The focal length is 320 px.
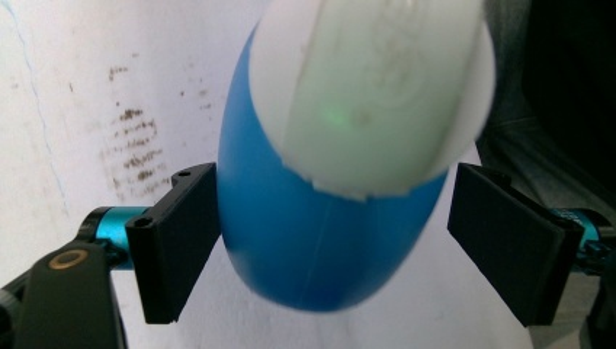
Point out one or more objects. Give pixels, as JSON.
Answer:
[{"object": "bottle", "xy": [320, 240]}]

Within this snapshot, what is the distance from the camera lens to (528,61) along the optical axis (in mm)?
324

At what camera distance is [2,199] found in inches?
8.71

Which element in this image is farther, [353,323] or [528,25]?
[528,25]

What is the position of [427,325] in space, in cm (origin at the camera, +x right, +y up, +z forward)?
(8.7, -10.9, 22.8)

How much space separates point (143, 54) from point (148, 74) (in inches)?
0.62

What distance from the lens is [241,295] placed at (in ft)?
0.73

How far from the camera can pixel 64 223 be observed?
0.22 metres

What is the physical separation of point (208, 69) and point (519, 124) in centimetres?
32.9

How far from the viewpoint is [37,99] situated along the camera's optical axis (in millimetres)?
225

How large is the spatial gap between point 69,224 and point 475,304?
0.981 ft

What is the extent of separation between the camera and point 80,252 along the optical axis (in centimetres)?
6.6

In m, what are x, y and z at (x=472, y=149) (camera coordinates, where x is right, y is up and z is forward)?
(0.122, 0.019, 0.234)

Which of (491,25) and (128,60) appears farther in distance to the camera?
(491,25)

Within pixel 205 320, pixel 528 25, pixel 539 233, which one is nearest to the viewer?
pixel 539 233

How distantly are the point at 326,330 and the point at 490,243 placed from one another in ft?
0.55

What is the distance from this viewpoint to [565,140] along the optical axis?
30.5 cm

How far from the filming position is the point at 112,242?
7.5 centimetres
